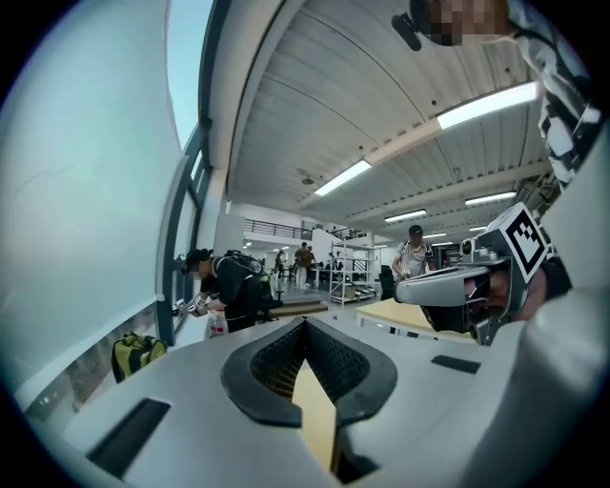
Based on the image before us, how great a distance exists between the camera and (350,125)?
4.605ft

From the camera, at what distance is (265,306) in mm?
2282

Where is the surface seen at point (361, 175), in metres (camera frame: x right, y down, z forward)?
(1.110, -1.390, 2.435)

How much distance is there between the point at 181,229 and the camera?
4.189 ft

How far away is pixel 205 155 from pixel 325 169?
6.303ft

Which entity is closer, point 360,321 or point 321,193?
point 360,321

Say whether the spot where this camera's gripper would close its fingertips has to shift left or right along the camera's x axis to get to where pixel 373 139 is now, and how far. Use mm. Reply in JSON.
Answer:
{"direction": "right", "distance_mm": 946}

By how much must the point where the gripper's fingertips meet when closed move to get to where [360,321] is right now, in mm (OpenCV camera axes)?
(518, 604, 1068)

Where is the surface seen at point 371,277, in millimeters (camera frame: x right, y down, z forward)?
(2484, 1035, 4898)

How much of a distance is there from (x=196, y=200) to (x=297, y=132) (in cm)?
155.8

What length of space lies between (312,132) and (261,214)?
168.70 inches

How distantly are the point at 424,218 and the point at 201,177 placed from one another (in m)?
5.908

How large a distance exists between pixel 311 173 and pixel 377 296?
175.01 inches

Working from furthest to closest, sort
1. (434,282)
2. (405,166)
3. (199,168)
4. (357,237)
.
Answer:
(357,237) → (405,166) → (199,168) → (434,282)

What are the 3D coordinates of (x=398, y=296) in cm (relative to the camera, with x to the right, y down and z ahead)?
(11.0, 5.5, 14.4)

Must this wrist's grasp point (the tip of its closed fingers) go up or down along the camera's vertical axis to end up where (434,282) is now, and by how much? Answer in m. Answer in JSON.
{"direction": "up", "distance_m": 0.020}

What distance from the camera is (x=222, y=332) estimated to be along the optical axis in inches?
62.24

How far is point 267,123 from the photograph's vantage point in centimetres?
144.7

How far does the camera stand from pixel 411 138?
127.2cm

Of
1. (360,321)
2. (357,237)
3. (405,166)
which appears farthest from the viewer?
(357,237)

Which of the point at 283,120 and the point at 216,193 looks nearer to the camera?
the point at 283,120

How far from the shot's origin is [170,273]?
906 millimetres

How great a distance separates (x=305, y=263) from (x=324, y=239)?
147.0 centimetres

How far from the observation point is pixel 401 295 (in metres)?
0.140

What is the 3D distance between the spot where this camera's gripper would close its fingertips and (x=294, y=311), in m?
3.224

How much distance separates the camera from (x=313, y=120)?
1398mm

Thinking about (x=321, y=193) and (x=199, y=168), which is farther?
(x=321, y=193)
